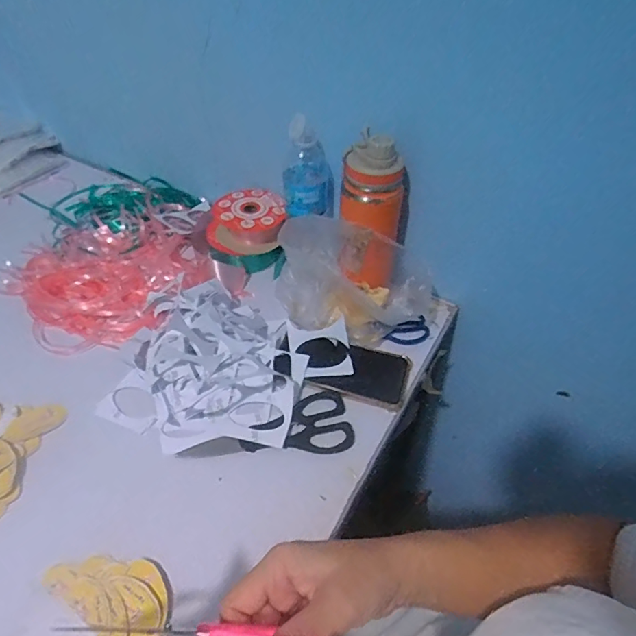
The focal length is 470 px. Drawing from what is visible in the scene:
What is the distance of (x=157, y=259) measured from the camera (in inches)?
29.00

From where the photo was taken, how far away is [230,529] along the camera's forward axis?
1.529ft

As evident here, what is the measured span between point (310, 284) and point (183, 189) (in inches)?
15.60

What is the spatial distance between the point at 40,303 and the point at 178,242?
0.729 ft

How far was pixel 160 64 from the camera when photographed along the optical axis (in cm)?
73.1

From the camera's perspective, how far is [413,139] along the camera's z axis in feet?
1.736

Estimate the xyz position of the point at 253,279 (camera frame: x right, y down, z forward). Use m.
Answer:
(-0.100, -0.060, 0.721)

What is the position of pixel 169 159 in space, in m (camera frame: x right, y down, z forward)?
(-0.269, -0.287, 0.846)

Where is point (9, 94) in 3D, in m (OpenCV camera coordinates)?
(-0.649, -0.470, 0.985)

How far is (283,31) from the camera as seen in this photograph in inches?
22.54

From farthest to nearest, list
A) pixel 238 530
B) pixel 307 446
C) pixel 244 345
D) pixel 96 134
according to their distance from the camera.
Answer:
pixel 96 134, pixel 244 345, pixel 307 446, pixel 238 530

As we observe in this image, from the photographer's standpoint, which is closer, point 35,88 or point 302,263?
point 302,263

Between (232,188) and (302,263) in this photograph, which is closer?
(302,263)

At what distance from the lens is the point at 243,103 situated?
681 millimetres

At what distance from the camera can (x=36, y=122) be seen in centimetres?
97.2

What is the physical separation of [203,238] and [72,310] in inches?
8.43

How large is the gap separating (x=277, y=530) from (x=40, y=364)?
389mm

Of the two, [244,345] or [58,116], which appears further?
[58,116]

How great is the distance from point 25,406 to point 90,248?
0.285 m

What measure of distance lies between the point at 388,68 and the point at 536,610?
0.491 m

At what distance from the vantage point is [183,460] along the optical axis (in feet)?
1.689

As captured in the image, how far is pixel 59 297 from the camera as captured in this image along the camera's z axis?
2.221 ft

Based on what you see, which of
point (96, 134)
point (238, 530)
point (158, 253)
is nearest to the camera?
point (238, 530)
